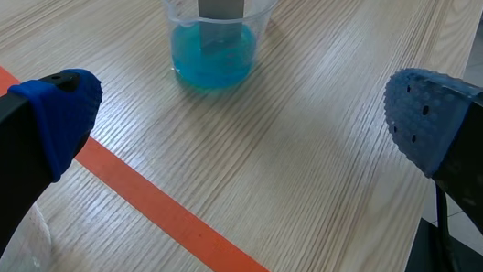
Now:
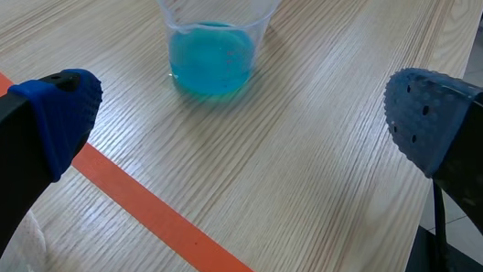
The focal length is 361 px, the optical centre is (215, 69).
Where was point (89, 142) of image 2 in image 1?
[92, 136]
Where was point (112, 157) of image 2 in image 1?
[115, 151]
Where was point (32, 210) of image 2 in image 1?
[37, 203]
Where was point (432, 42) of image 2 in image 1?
[434, 35]
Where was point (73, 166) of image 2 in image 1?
[77, 160]
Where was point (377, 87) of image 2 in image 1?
[379, 80]
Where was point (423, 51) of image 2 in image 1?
[425, 44]
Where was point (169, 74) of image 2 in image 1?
[171, 68]
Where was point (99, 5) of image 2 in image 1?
[100, 0]
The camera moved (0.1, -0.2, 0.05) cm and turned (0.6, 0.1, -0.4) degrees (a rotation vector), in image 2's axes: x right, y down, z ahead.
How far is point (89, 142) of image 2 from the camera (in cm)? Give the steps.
Match in image 1: (92, 136)
Lens distortion: small
With the camera's turn undone = (92, 136) rotated by (-0.6, -0.1, 0.4) degrees = (91, 139)
Disparity in y = 139 - 142 = -3 px, too small to triangulate
Estimated depth ≈ 28.1 cm
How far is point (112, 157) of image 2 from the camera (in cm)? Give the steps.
Match in image 1: (115, 151)
Lens distortion: small
With the camera's turn undone = (115, 151) rotated by (-0.6, -0.1, 0.4) degrees = (113, 154)
Disparity in y = 154 - 157 = -3 px, too small to triangulate
Estimated depth ≈ 27.3 cm
